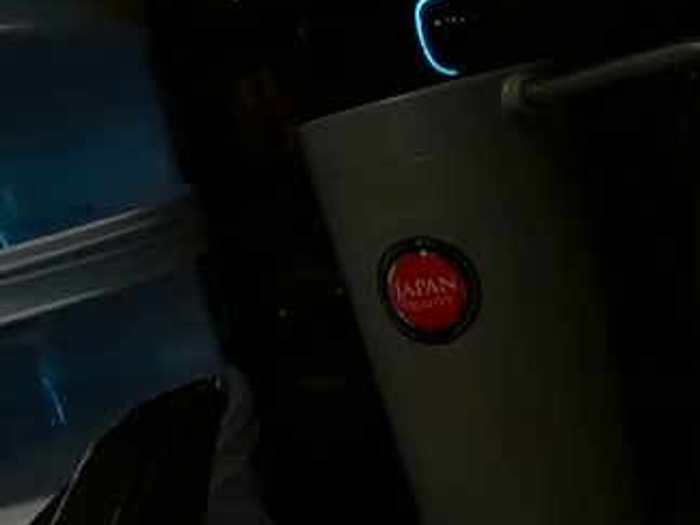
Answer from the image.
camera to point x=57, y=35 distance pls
approximately 34.4 cm
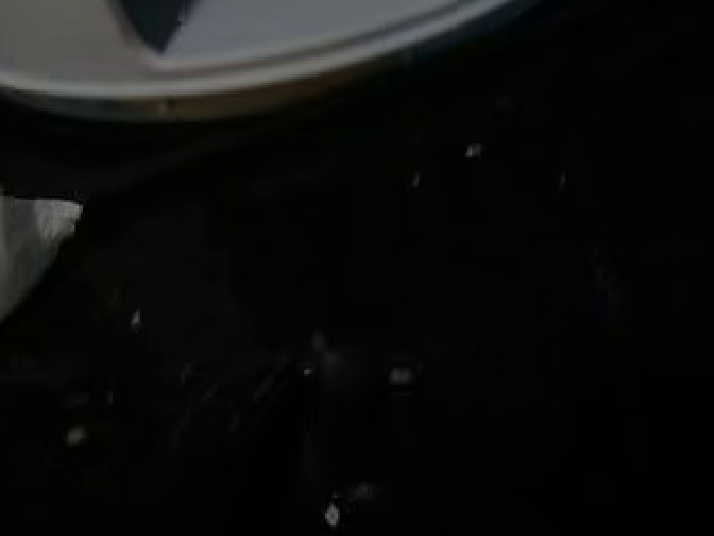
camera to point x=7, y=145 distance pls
approximately 27.8 cm
